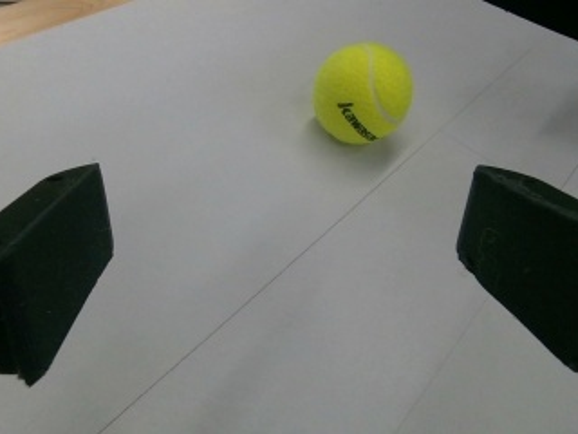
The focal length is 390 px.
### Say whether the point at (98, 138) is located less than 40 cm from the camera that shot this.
Yes

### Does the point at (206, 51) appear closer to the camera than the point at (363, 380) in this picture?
No

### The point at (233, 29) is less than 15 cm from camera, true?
No

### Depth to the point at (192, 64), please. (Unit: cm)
32.1 cm

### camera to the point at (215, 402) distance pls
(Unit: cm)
17.6 cm

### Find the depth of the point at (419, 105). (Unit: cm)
33.4 cm

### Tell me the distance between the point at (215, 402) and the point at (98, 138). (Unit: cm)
18.7 cm

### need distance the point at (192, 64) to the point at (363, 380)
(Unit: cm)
26.9 cm

